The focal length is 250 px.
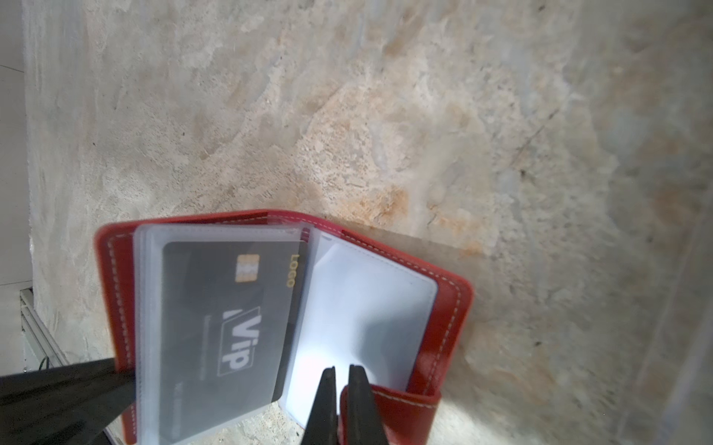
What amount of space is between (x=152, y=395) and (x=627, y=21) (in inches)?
8.44

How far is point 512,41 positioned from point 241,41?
136 millimetres

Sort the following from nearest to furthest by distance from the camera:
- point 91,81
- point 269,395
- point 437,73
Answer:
point 437,73 → point 269,395 → point 91,81

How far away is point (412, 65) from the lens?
0.098 metres

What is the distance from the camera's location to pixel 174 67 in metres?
0.176

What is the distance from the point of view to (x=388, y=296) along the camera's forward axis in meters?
0.109

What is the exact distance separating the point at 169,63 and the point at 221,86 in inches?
2.44

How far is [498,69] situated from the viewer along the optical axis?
0.085m

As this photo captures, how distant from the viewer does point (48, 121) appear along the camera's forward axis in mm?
316

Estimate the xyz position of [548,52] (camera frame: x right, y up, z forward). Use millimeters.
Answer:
(64, 55, 78)

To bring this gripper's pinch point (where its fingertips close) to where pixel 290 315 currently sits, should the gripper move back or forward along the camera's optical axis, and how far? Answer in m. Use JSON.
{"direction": "forward", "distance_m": 0.038}

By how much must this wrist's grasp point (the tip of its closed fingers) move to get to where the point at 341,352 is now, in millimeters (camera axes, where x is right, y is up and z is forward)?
(0, -1, 29)

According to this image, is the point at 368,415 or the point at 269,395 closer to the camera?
the point at 368,415

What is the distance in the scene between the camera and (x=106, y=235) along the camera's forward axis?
9.1 centimetres

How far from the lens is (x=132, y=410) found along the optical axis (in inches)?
4.72

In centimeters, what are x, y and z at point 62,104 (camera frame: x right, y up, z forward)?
(-32.3, 14.8, 28.8)

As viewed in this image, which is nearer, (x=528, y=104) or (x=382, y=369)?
(x=528, y=104)

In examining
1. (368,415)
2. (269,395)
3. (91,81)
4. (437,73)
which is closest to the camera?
(368,415)

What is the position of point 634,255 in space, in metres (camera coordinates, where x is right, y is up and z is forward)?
(0.084, -0.004, 0.072)

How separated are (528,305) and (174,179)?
226 millimetres

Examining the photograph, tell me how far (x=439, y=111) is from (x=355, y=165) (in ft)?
0.129

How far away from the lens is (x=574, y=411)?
0.082 meters

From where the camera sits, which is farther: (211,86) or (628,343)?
(211,86)

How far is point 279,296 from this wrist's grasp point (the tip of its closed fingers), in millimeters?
49

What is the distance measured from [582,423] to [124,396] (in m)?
0.179

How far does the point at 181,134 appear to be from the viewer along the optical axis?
17.9 cm

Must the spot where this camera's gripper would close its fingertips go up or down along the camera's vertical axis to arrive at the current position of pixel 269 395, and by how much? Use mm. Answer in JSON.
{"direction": "down", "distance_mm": 34}
